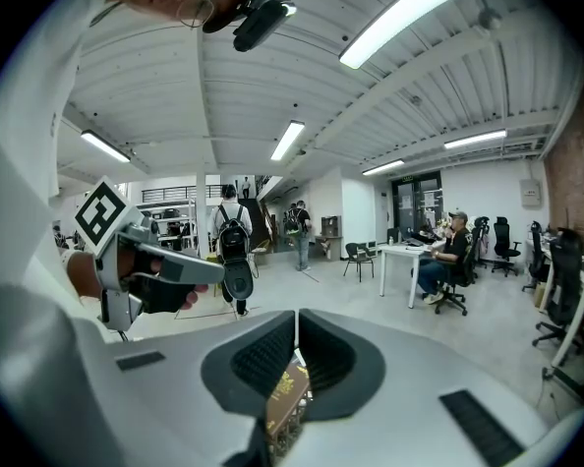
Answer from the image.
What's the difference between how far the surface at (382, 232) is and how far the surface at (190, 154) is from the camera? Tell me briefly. 2.04 m more distance.
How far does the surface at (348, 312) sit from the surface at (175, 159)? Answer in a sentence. That's roughly 4.38 m.
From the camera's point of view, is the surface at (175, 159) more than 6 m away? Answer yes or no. No.
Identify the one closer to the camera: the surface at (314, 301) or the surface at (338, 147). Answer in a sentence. It's the surface at (314, 301).
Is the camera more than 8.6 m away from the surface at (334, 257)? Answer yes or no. No.
